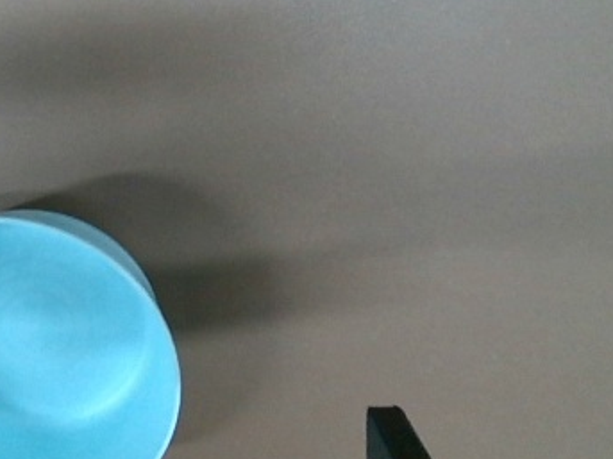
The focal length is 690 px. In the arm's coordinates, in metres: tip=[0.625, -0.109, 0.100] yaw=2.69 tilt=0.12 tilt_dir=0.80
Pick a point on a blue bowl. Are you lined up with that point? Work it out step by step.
Blue bowl: at (6, 372)
Spot straight below the gripper: (190, 259)
Offset right in the picture ≈ -0.077 m
Offset up in the picture ≈ -0.050 m
Picture right, in the arm's axes = (cos(yaw), sin(yaw)) = (cos(2.69), sin(2.69)) = (-0.900, 0.436)
Picture up, in the arm's axes = (-sin(yaw), cos(yaw)) = (-0.436, -0.900)
Move = offset right × picture right + offset up × picture up = -0.077 × (-0.900, 0.436) + (-0.050) × (-0.436, -0.900) = (0.091, 0.011) m
New position = tip + move = (0.625, -0.109) + (0.091, 0.011) = (0.716, -0.098) m
Length of the move = √(0.091² + 0.011²) = 0.092 m
Lined up (within 0.02 m)? 0.092 ≥ 0.02, so no
